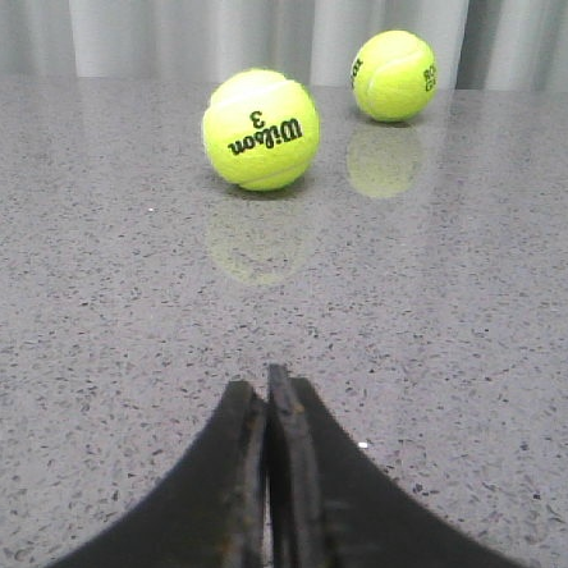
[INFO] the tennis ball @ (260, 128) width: 6.6 centimetres.
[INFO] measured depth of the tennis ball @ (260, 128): 34.3 centimetres.
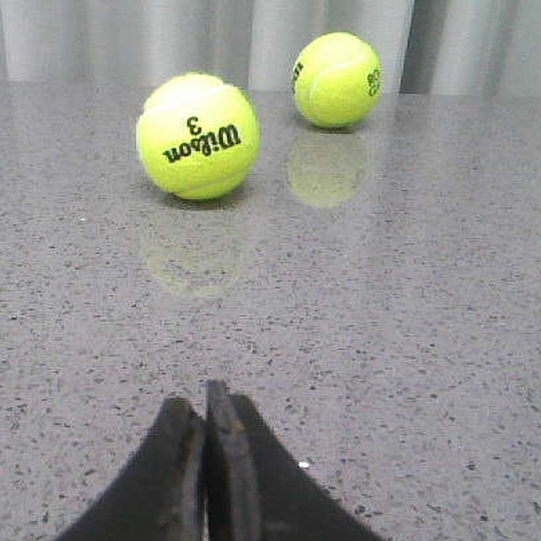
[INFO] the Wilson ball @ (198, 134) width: 6.8 centimetres.
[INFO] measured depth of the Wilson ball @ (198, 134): 34.3 centimetres.
